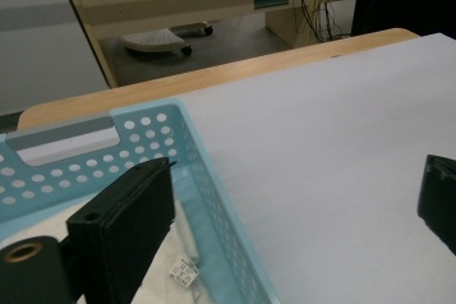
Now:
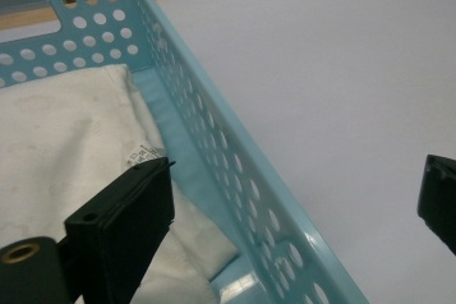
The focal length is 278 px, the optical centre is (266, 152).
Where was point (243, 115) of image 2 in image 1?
[263, 217]
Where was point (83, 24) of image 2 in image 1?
[137, 139]
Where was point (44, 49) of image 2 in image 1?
[104, 158]
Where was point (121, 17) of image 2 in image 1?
[167, 131]
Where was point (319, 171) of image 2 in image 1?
[328, 280]
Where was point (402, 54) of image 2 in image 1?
[404, 155]
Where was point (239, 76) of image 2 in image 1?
[260, 175]
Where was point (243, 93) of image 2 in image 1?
[263, 194]
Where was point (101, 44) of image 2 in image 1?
[148, 150]
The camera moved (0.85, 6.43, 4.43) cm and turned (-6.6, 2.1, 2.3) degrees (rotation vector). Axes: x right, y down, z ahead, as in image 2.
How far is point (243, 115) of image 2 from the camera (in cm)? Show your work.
In image 1: (263, 217)
Lens distortion: small
With the camera's turn undone = (263, 217) rotated by (6.6, -2.1, -2.3) degrees = (255, 184)
Shift in y = 184 - 115 = 69 px
Pixels from centre = 184 - 152 = 32 px
Depth = (focal length * move down - pixels from centre * move ahead) / shift = (278 * 6.43 - 32 * 4.43) / 69 = (1787.54 - 141.76) / 69 = 1645.78 / 69 = 23.9 cm
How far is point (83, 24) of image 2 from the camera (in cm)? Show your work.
In image 1: (137, 139)
Lens distortion: small
With the camera's turn undone = (137, 139) rotated by (6.6, -2.1, -2.3) degrees = (122, 112)
Shift in y = 112 - 24 = 88 px
Pixels from centre = 112 - 152 = -40 px
Depth = (focal length * move down - pixels from centre * move ahead) / shift = (278 * 6.43 - (-40) * 4.43) / 88 = (1787.54 - (-177.2)) / 88 = 1964.74 / 88 = 22.3 cm
